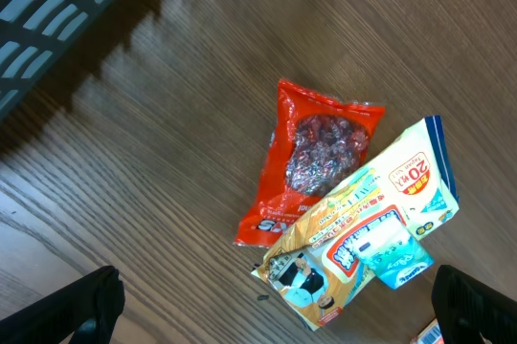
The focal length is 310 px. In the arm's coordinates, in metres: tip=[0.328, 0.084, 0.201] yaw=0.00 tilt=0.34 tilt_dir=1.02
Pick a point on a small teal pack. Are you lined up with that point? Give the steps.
Small teal pack: at (389, 251)
Where the gripper would land: (236, 171)
Error right in the image ≈ 0.141 m
Error up in the image ≈ -0.072 m
Image right, in the arm's axes = (cos(yaw), sin(yaw)) = (cos(0.00), sin(0.00)) = (1.000, 0.000)
Image up, in the arm's axes = (-sin(yaw), cos(yaw)) = (0.000, 1.000)
Move = error right × image right + error up × image up = 0.141 × (1.000, 0.000) + (-0.072) × (0.000, 1.000) = (0.141, -0.072) m
Goal = tip + move = (0.328, 0.084) + (0.141, -0.072) = (0.469, 0.012) m
Distance to move = √(0.141² + (-0.072)²) = 0.158 m
Lined up (within 0.02 m)? 0.158 ≥ 0.02, so no
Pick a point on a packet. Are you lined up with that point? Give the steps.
Packet: at (402, 187)
Where the gripper would land: (236, 171)
Error right in the image ≈ 0.148 m
Error up in the image ≈ -0.009 m
Image right, in the arm's axes = (cos(yaw), sin(yaw)) = (cos(0.00), sin(0.00)) = (1.000, 0.000)
Image up, in the arm's axes = (-sin(yaw), cos(yaw)) = (0.000, 1.000)
Move = error right × image right + error up × image up = 0.148 × (1.000, 0.000) + (-0.009) × (0.000, 1.000) = (0.148, -0.009) m
Goal = tip + move = (0.328, 0.084) + (0.148, -0.009) = (0.476, 0.075) m
Distance to move = √(0.148² + (-0.009)²) = 0.148 m
Lined up (within 0.02 m)? 0.148 ≥ 0.02, so no
